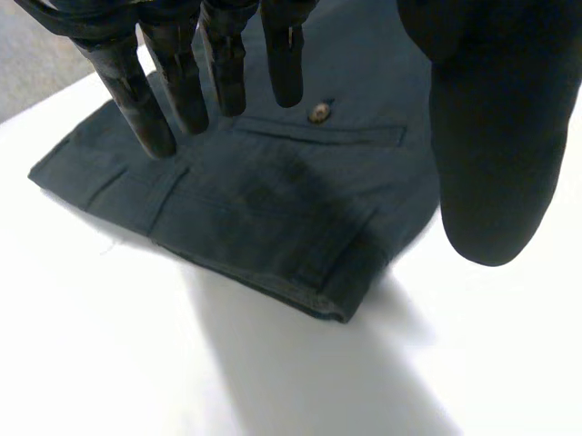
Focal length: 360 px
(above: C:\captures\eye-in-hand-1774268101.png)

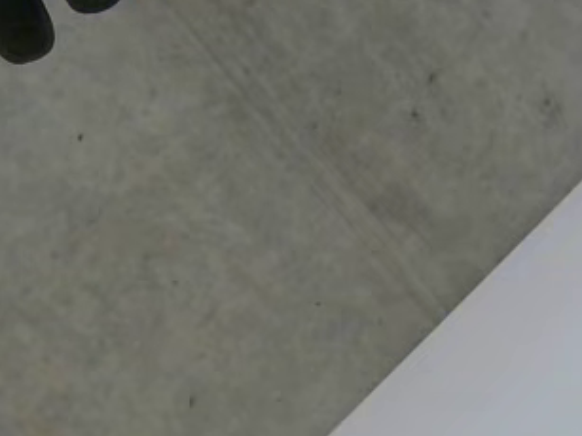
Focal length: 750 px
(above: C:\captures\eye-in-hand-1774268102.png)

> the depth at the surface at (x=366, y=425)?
Somewhere near 23.1 inches.
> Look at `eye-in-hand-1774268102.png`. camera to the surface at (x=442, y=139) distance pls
I'd say 26.1 inches.
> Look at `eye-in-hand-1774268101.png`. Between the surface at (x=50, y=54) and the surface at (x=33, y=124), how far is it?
Around 5.3 inches, point to point.
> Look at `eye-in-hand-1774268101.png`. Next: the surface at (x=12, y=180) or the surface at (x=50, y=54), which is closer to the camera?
The closer one is the surface at (x=12, y=180).
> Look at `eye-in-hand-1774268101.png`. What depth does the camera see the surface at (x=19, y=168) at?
It's about 21.1 inches away.
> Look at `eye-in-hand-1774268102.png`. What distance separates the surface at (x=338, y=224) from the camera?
Close to 24.9 inches.
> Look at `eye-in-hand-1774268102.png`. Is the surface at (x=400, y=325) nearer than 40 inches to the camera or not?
Yes.
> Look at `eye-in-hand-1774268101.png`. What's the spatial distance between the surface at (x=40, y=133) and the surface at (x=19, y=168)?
Close to 3.4 inches.
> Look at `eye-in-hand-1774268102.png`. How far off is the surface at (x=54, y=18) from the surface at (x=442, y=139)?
That's roughly 13.4 inches.
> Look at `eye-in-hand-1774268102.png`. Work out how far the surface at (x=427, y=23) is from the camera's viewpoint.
The depth is 26.2 inches.
